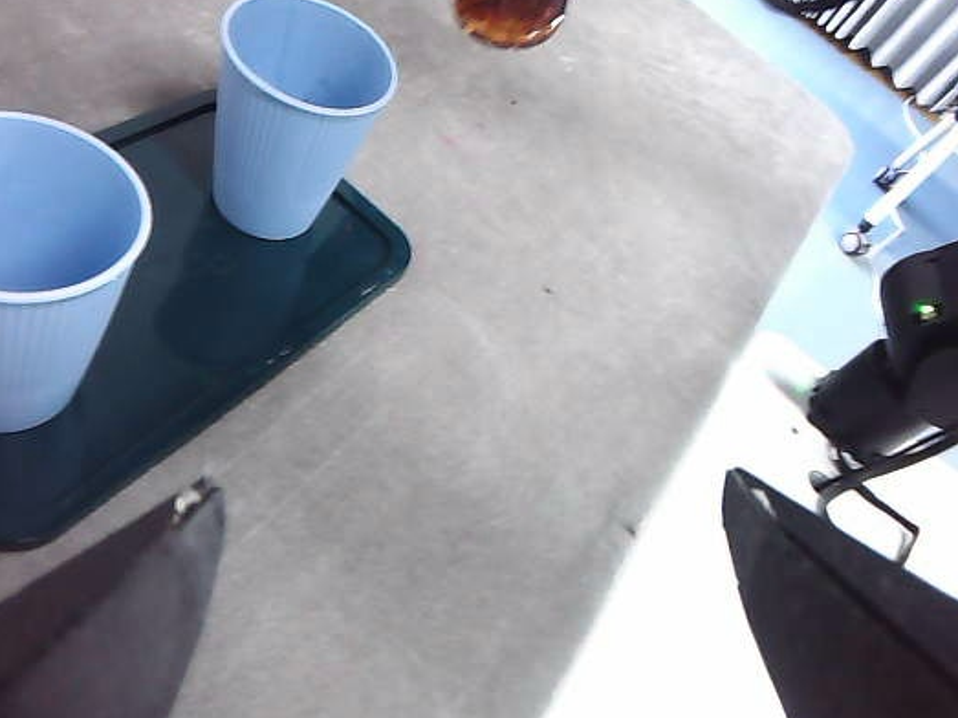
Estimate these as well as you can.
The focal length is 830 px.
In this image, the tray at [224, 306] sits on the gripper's left.
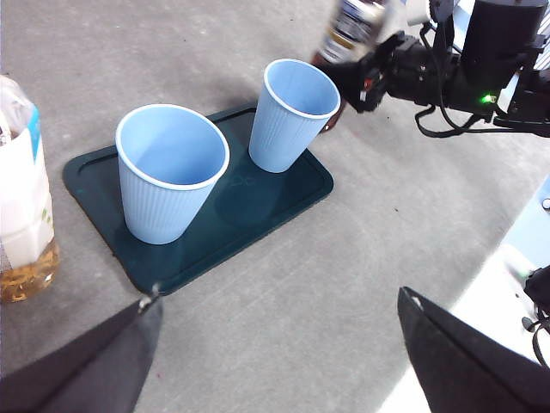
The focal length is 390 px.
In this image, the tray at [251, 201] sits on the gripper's left.
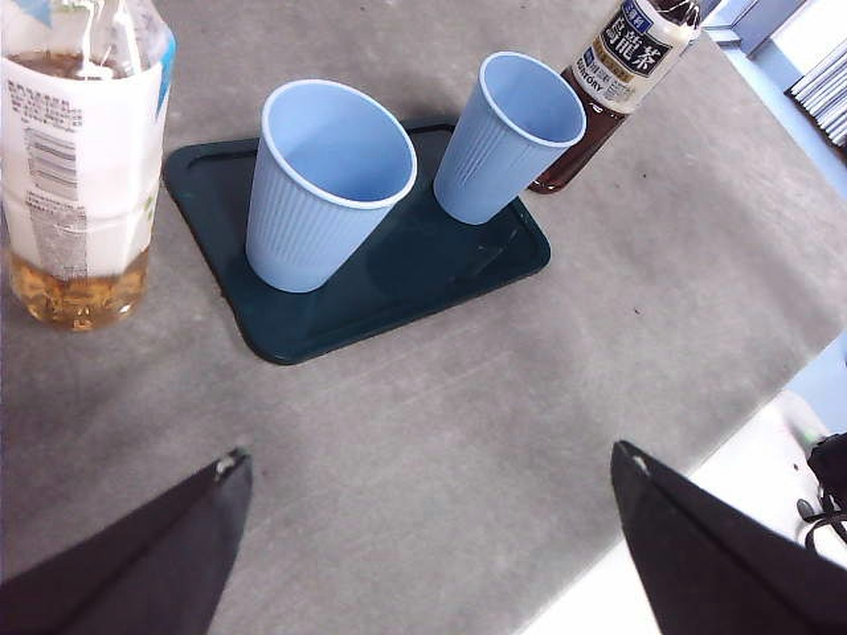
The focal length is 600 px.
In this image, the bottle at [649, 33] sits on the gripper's right.
